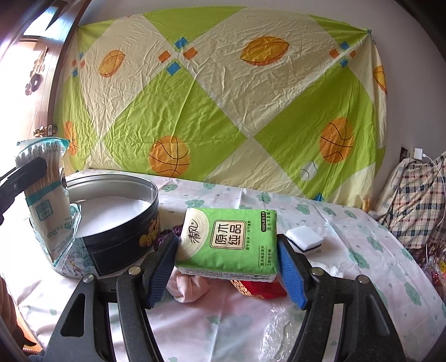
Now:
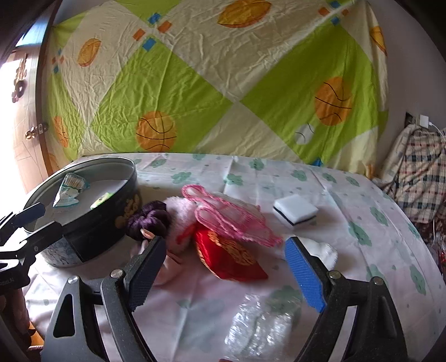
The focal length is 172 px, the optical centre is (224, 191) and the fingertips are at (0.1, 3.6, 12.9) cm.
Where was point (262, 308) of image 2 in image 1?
[289, 317]
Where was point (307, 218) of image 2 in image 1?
[314, 246]
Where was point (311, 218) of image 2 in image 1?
[317, 246]
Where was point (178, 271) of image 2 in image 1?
[206, 289]
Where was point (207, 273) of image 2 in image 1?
[233, 292]
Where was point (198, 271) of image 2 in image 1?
[225, 290]
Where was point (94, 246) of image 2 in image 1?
[115, 261]
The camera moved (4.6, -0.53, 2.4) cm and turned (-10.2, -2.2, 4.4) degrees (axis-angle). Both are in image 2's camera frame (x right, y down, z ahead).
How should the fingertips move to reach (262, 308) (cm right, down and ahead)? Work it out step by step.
In image 1: (289, 317)
Lens distortion: too large to triangulate
Estimated depth ~ 12.4 cm
Right of the camera ~ 3.3 cm
Down from the camera ~ 10.3 cm
Offset = (right, down, depth) - fingertips = (3.3, 10.3, 12.4) - (0.1, 3.6, 12.9) = (3.2, 6.7, -0.5) cm
Between the fingers? no
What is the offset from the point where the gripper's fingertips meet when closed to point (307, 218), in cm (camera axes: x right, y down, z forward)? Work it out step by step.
In image 1: (314, 246)
Lens distortion: too large to triangulate
Estimated depth ~ 24.2 cm
Right of the camera ~ 12.8 cm
Down from the camera ~ 4.1 cm
Offset = (right, down, depth) - fingertips = (12.8, 4.1, 24.2) - (0.1, 3.6, 12.9) = (12.7, 0.5, 11.3) cm
Between the fingers? no
